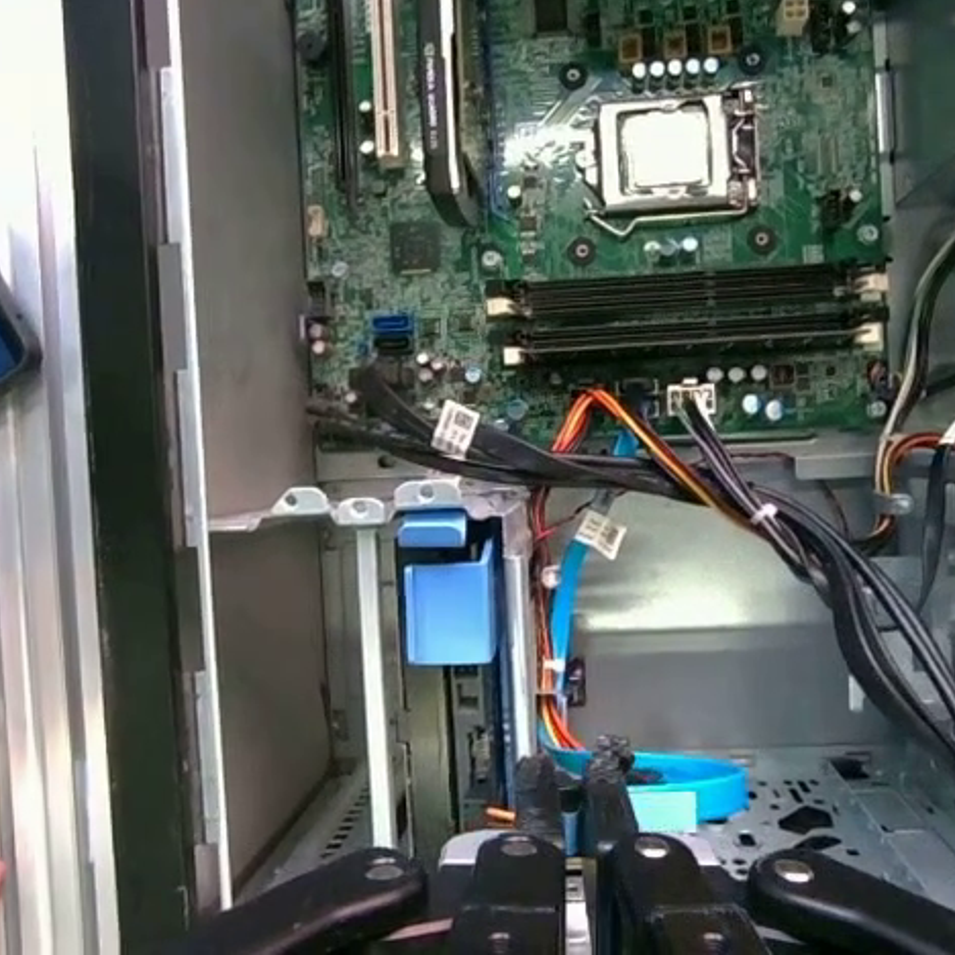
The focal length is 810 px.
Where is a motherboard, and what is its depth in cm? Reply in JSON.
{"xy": [582, 180], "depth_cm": 34.5}
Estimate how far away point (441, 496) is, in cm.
20.8
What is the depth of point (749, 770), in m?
0.356
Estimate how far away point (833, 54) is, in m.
0.335
